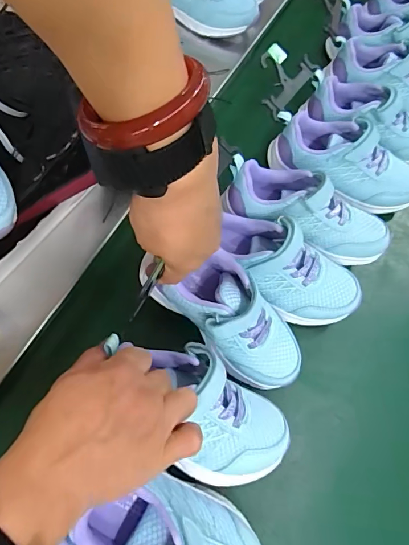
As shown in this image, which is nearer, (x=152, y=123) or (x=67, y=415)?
(x=152, y=123)

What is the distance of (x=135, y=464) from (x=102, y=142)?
0.189 meters

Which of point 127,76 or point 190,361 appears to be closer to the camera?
point 127,76

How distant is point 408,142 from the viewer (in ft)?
1.747

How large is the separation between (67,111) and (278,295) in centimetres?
26.6

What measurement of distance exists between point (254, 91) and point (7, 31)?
36.8cm

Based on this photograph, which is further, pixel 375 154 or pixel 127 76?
pixel 375 154

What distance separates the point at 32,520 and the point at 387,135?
526mm

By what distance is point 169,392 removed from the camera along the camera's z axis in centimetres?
29.3

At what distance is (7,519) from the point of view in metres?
0.203

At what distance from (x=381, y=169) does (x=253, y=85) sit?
0.737ft

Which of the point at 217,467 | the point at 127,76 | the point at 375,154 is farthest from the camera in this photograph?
the point at 375,154

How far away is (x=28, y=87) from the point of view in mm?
323

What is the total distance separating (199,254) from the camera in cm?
28.0

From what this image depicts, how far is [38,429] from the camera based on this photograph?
0.788 ft

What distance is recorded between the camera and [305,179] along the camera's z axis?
0.453m

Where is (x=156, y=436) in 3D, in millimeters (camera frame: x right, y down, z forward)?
(-32, 101, 267)

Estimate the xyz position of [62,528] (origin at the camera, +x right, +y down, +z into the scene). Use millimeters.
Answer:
(-76, 134, 224)

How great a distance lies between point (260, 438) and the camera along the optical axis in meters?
0.351

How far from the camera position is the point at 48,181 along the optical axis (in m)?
0.357

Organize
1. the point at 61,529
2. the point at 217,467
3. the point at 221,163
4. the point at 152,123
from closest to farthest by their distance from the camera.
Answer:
the point at 152,123 < the point at 61,529 < the point at 217,467 < the point at 221,163

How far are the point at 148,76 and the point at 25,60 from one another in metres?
0.220

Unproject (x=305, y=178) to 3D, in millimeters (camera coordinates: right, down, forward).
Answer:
(105, -103, 451)
